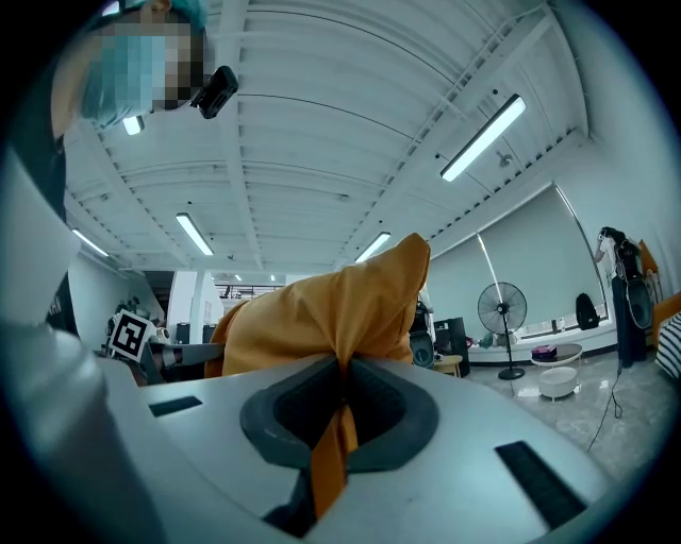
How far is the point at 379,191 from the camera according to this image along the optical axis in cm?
214.3

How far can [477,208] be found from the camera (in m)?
2.476

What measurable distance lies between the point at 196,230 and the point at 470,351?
5.315 metres

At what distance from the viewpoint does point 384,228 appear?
308.7 centimetres

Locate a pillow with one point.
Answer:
(325, 313)

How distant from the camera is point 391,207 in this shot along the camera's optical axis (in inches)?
90.39

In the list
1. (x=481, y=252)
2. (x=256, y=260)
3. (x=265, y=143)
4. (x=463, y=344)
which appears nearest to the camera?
(x=265, y=143)

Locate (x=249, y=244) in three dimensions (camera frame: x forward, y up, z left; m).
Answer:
(3.066, 0.599, 1.983)

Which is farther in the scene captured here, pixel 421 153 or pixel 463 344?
pixel 463 344

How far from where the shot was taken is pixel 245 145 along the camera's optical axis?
1.262 metres

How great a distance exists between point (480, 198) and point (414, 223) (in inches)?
53.32

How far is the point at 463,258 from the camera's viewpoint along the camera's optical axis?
3022 mm

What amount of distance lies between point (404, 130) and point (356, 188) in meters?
0.961

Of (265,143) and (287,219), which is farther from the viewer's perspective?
(287,219)

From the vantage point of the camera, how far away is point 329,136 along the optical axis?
1.353 meters

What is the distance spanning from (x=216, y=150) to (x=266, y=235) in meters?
1.774

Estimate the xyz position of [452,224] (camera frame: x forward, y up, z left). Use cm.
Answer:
(303.8, 106.6, -238.5)

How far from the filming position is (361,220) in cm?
274.9
